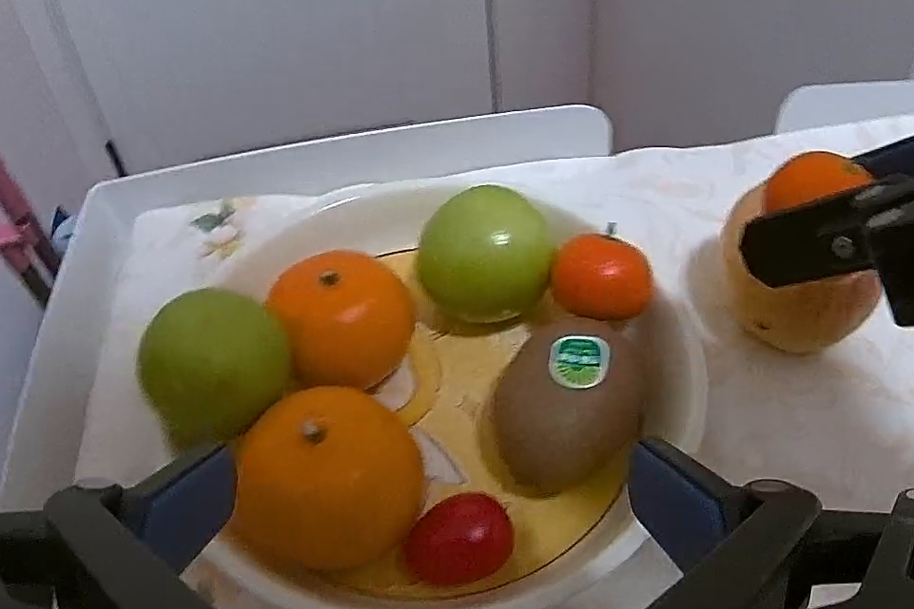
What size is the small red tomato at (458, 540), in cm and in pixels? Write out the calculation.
Physical span ≈ 3.5 cm
Edges: (405, 558), (511, 523)
Span in the image = √((511 - 405)² + (558 - 523)²) = 112 px
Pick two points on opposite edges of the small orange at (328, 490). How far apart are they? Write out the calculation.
Physical span ≈ 5.8 cm
Edges: (324, 571), (334, 387)
Span in the image = √((334 - 324)² + (571 - 387)²) = 184 px
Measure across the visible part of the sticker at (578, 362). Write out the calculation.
Physical span ≈ 2.0 cm
Edges: (549, 362), (609, 362)
Span in the image = 609 - 549 = 60 px
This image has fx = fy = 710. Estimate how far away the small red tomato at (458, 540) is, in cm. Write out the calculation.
Distance = focal length · physical span / span in the image = 710 · 3.5 / 112 = 22.2 cm
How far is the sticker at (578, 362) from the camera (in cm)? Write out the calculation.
Distance = focal length · physical span / span in the image = 710 · 2.0 / 60 = 23.7 cm
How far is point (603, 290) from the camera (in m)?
0.250
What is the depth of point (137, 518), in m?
0.103
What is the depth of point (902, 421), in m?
0.245
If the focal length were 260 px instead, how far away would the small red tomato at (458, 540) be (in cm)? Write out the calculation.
Distance = focal length · physical span / span in the image = 260 · 3.5 / 112 = 8.1 cm
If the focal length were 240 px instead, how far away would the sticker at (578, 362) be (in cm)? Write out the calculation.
Distance = focal length · physical span / span in the image = 240 · 2.0 / 60 = 8.0 cm
